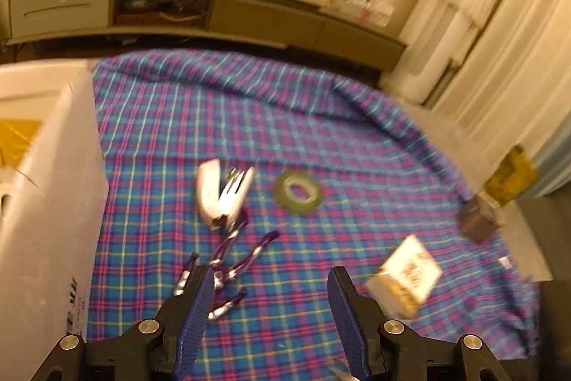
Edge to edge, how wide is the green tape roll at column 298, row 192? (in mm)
The green tape roll at column 298, row 192: about 49 mm.
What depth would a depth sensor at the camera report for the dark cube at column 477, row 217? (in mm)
Its depth is about 295 mm.
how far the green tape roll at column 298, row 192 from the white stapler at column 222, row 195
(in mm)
84 mm or so.
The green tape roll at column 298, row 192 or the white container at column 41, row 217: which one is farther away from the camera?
Farther: the green tape roll
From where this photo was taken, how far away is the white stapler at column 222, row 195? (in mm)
Roughly 222 mm from the viewpoint.
